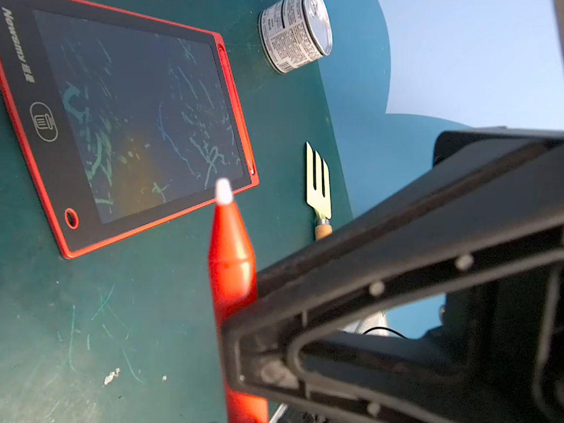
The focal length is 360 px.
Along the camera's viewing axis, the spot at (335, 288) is 0.070 metres out.
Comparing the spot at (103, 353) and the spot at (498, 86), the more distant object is the spot at (498, 86).
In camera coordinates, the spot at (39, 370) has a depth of 0.171 metres.
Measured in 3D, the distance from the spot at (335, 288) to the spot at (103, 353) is 0.186 metres.
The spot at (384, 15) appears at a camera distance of 0.560 metres.
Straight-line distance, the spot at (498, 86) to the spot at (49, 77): 0.554 metres.
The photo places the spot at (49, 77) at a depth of 0.195 metres.
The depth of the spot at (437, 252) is 0.067 metres.
